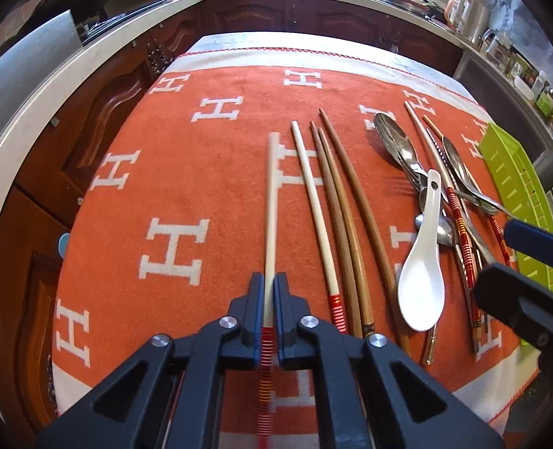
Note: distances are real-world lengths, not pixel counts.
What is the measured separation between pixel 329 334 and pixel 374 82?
31.7 centimetres

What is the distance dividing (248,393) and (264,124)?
8.24 inches

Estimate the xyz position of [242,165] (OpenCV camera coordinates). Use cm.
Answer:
(-2.6, -4.6, 16.7)

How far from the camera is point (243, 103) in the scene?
202 mm

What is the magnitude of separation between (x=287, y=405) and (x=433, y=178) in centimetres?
19.2

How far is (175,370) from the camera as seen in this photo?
0.204 feet

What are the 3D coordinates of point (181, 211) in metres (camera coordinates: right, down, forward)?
(-0.068, -0.009, 0.148)

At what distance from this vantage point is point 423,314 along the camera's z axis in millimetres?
109

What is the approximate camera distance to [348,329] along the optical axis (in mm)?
119

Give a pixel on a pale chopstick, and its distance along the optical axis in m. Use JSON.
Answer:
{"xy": [271, 223], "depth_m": 0.146}

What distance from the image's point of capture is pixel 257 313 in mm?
90

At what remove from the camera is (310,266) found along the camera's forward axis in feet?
0.444

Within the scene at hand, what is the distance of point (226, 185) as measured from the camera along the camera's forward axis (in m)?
0.158

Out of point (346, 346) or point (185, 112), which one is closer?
point (346, 346)

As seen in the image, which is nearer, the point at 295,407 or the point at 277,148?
the point at 295,407

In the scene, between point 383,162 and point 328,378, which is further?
point 383,162

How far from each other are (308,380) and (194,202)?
0.140 metres

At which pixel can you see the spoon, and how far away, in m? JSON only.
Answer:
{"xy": [422, 277], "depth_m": 0.125}

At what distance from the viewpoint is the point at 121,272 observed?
0.126 meters
